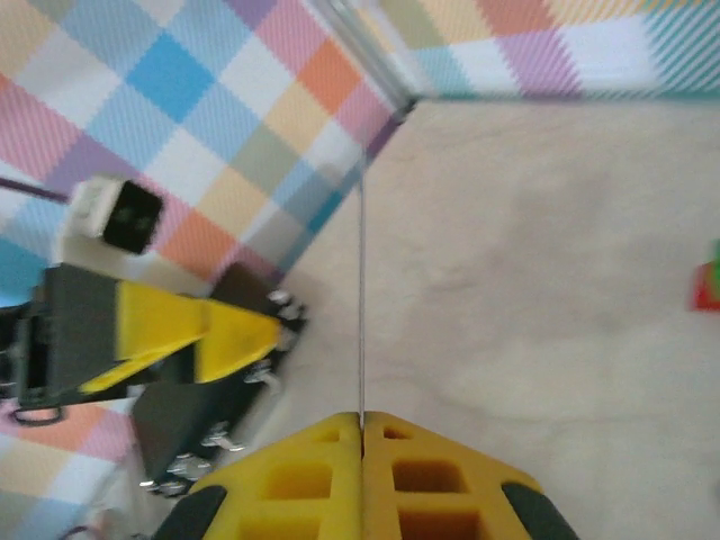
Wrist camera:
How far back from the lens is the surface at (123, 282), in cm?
The range from the camera to the surface at (123, 282) is 18.7 centimeters.

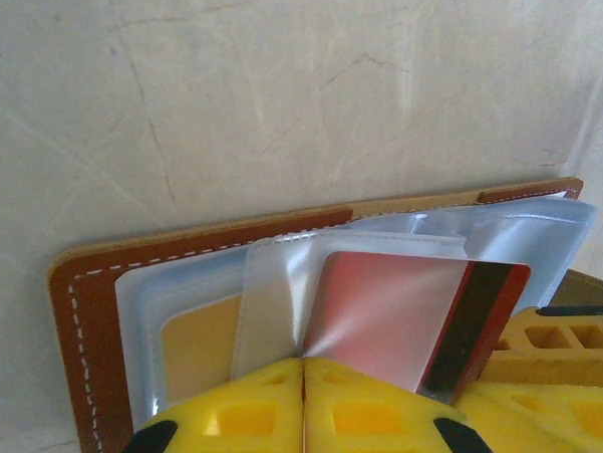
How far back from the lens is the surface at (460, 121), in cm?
The range from the camera to the surface at (460, 121) is 9.6 centimeters.

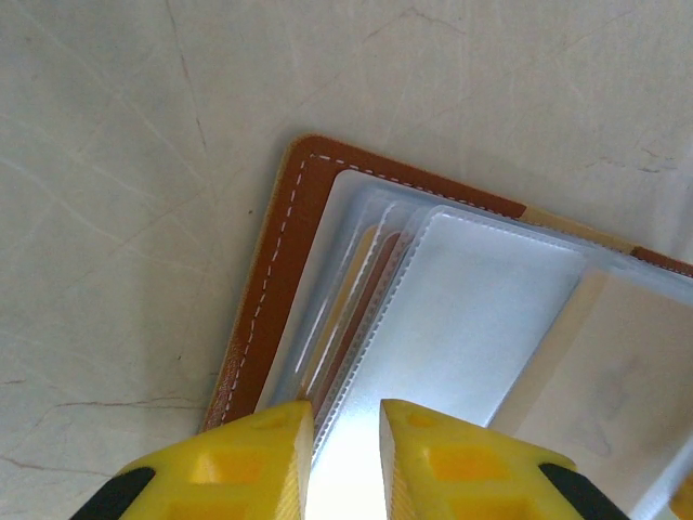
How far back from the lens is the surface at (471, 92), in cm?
The range from the camera to the surface at (471, 92) is 8.7 centimeters.

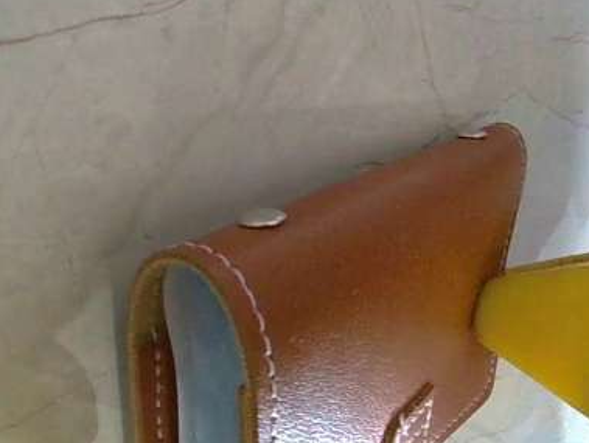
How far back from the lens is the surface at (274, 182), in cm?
The range from the camera to the surface at (274, 182) is 11.1 centimeters.

